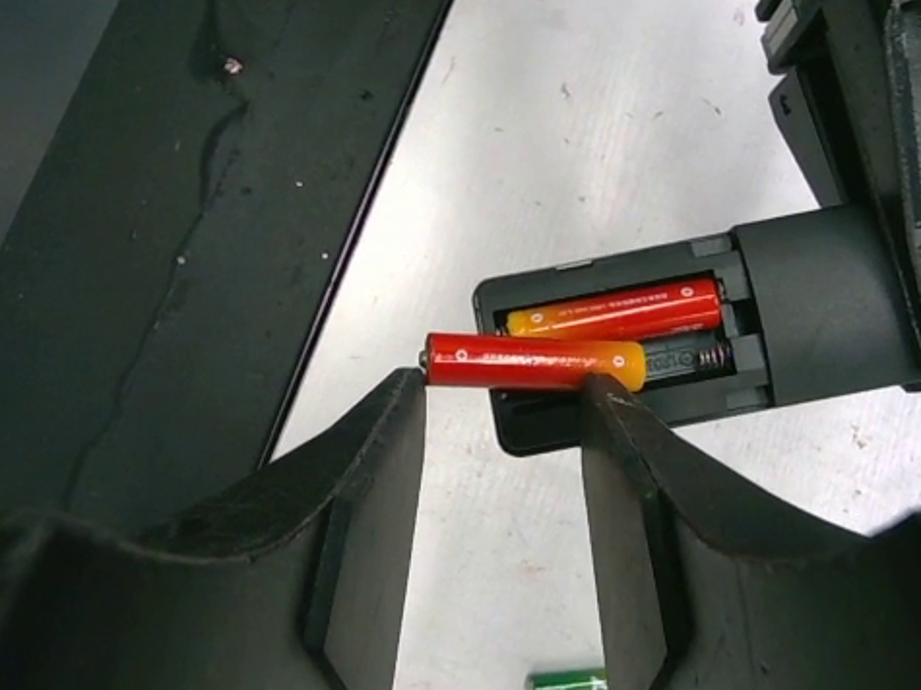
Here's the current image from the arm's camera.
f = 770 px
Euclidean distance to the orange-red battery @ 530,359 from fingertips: 9 millimeters
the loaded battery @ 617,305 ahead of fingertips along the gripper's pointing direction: 16 millimeters
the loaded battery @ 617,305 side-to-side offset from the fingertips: right: 23 millimeters
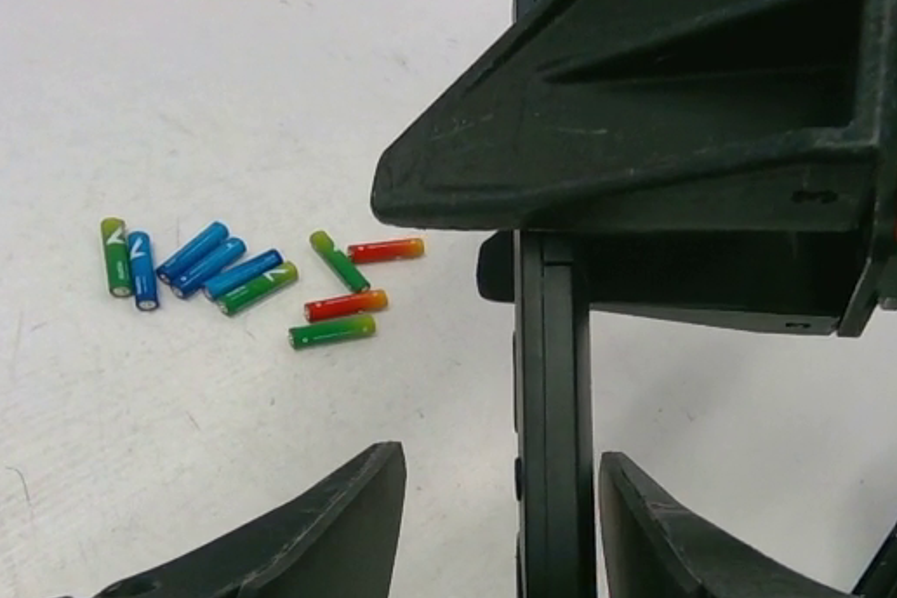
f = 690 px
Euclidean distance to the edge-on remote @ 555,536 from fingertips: 45 millimeters
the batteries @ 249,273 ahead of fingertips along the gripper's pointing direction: 180 millimeters
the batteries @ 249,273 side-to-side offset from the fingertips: left: 136 millimeters
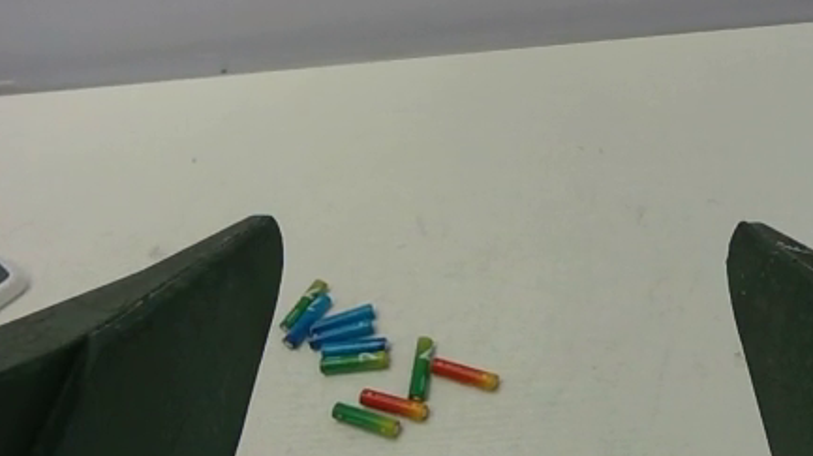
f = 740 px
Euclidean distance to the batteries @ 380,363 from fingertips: 352 millimeters
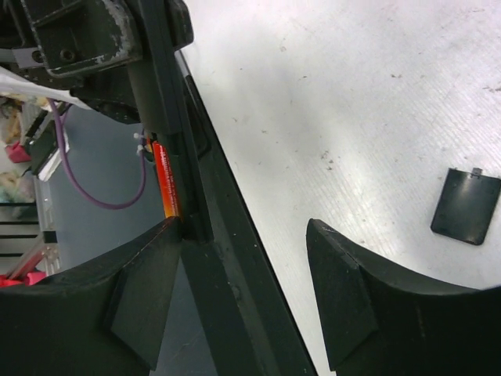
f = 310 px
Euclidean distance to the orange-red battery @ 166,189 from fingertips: 40 millimeters
